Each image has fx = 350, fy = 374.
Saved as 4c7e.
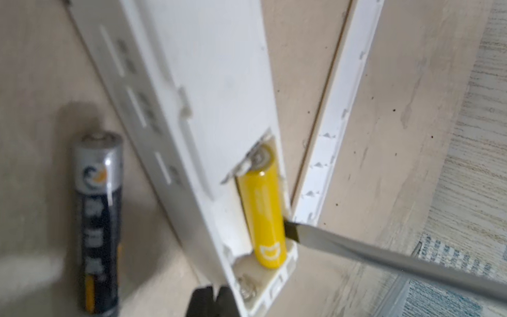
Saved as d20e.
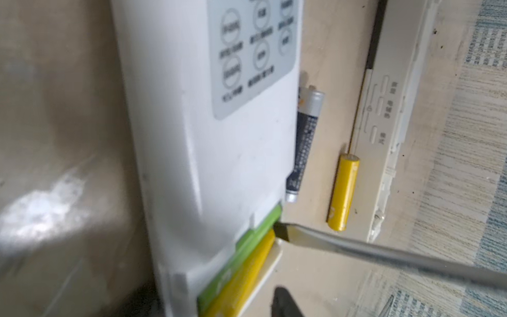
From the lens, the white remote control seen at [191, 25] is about 5.7 cm away.
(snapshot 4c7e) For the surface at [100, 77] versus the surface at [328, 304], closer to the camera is the surface at [100, 77].
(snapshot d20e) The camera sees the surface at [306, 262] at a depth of 21.3 cm.
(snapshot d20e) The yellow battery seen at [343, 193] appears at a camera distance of 21.1 cm.
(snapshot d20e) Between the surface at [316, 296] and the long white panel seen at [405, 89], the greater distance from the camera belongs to the surface at [316, 296].
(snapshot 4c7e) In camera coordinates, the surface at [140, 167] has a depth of 8.6 cm.
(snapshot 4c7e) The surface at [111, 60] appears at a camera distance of 6.0 cm.
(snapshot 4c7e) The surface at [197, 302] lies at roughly 8.9 cm from the camera.
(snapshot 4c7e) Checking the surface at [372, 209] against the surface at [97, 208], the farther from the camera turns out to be the surface at [372, 209].
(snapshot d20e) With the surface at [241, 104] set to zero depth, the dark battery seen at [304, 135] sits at 6.0 cm.
